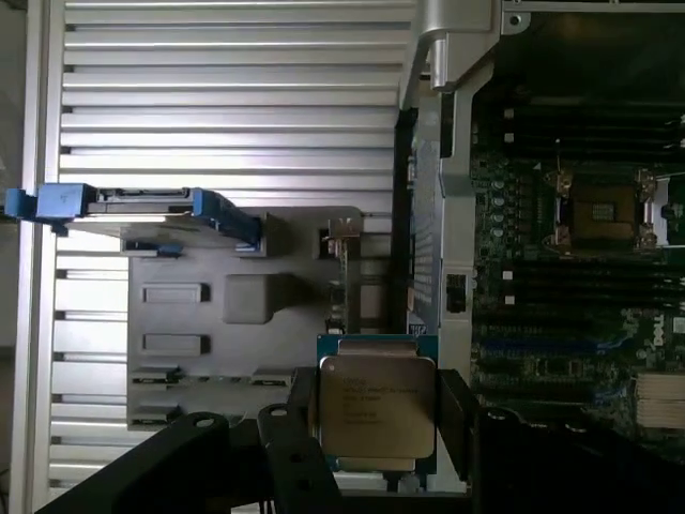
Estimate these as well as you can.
1. Depth reading at point (542, 67)?
In this image, the depth of point (542, 67) is roughly 30.0cm.
2. Which one's nearer, point (576, 216) or point (602, 50)?
Of point (576, 216) and point (602, 50), nearest the camera position is point (602, 50).
3. Camera distance of point (186, 398)?
The range from the camera to point (186, 398) is 38.4cm.
4. Report the depth value at point (96, 468).
The depth of point (96, 468) is 39.6cm.
5. How far is point (91, 382) from me, looking through this camera?
From the lens, point (91, 382) is about 39.9cm away.
6. How far are point (542, 67) and point (91, 382) from each other?
Measured in 3D, the distance from point (542, 67) to point (91, 382) is 47.1cm.
7. What's the z-distance of point (113, 115) from the camera?
Measured from the camera, point (113, 115) is 40.5cm away.
